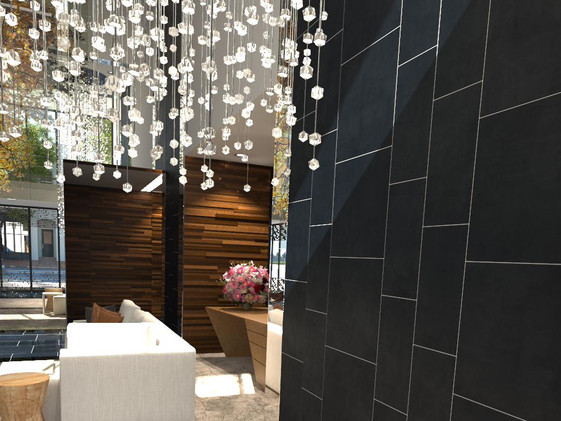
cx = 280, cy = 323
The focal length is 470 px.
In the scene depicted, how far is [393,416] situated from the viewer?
238 centimetres

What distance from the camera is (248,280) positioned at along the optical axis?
20.1 ft

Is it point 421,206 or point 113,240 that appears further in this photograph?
point 113,240

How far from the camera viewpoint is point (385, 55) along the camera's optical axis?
2.39 metres

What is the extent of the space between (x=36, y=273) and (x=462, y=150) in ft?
22.6

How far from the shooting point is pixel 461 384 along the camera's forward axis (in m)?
1.97

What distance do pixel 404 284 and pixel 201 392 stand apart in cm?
324

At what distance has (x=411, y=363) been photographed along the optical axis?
2.25 m

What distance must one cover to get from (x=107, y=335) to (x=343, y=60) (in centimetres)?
264

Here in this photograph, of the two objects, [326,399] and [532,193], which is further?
[326,399]

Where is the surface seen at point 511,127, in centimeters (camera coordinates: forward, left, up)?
(172, -84, 71)

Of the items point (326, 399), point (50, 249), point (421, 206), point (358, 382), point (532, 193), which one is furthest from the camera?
point (50, 249)

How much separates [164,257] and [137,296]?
9.83 feet

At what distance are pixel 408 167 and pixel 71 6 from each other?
609 cm

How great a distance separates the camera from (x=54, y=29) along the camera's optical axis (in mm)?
6062

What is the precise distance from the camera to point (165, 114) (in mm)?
7619

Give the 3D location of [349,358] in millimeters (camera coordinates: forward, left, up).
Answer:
(2751, -400, -199)

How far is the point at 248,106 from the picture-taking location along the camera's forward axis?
245cm

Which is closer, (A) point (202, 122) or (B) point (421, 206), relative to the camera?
(B) point (421, 206)

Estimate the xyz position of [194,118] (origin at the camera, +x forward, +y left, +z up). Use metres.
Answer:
(5.97, 1.09, 2.60)

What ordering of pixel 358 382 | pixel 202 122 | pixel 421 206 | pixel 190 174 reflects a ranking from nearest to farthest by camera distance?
pixel 421 206 < pixel 358 382 < pixel 202 122 < pixel 190 174

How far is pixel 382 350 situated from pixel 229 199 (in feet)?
16.3

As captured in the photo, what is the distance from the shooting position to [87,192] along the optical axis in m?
9.95
